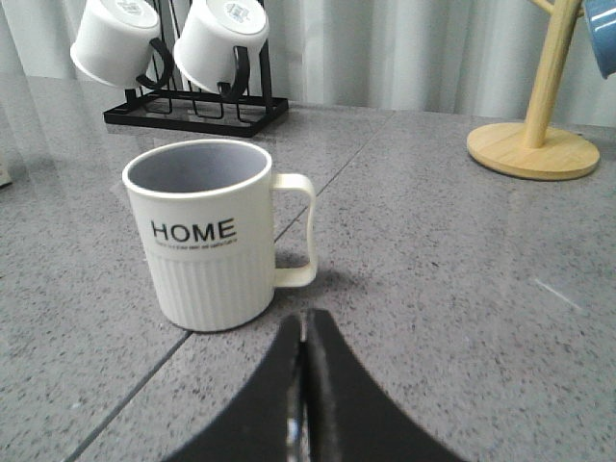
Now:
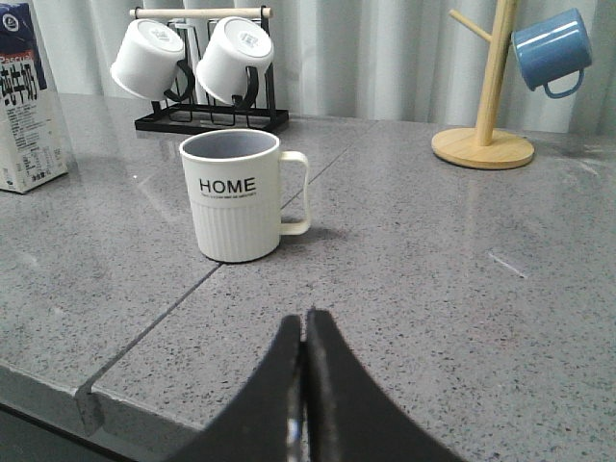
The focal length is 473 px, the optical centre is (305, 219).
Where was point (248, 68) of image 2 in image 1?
[237, 49]
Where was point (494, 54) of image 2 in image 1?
[556, 29]
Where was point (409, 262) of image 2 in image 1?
[458, 333]
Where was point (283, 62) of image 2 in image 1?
[282, 39]
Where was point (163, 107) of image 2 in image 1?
[138, 95]
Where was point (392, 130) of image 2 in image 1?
[414, 123]
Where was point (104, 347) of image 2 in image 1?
out of view
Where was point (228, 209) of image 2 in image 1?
[196, 263]
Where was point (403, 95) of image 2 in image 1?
[427, 80]
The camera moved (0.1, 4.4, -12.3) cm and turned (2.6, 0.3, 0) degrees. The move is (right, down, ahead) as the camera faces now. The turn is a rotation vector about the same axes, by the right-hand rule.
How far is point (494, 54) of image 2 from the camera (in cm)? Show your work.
In image 1: (556, 29)
Lens distortion: small
Without the rotation = (556, 29) rotated by (-2.6, -0.3, 0) degrees = (549, 54)
Disparity in x = 549 - 494 = 55 px
Pixels from centre = 549 - 305 = 244 px
Depth = (focal length * move right - pixels from centre * move ahead) / disparity = (473 * 0.1 - 244 * (-12.3)) / 55 = (47.3 - (-3001.2)) / 55 = 3048.5 / 55 = 55.4 cm
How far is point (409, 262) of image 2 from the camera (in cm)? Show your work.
In image 1: (458, 333)
Lens distortion: small
Without the rotation = (458, 333) rotated by (-2.6, -0.3, 0) degrees = (457, 356)
Disparity in y = 356 - 262 = 94 px
Pixels from centre = 356 - 219 = 137 px
Depth = (focal length * move down - pixels from centre * move ahead) / disparity = (473 * 4.4 - 137 * (-12.3)) / 94 = (2081.2 - (-1685.1)) / 94 = 3766.3 / 94 = 40.1 cm
